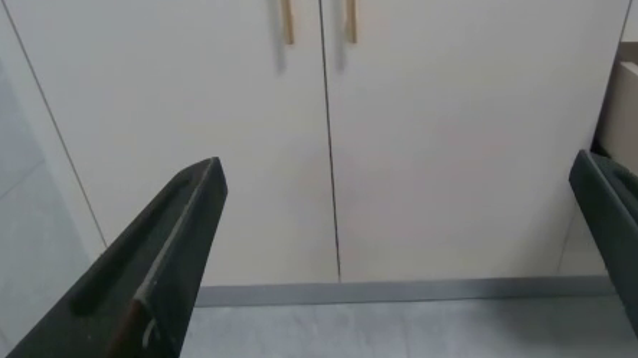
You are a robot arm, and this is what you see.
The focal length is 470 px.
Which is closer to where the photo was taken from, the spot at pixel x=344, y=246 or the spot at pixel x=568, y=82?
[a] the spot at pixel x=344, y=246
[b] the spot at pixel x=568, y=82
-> b
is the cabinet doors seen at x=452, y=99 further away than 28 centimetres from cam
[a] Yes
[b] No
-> a
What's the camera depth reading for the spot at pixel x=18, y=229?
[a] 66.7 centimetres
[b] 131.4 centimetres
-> a
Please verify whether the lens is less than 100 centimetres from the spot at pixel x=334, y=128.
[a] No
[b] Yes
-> b
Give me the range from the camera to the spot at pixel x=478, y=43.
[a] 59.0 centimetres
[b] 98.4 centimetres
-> a
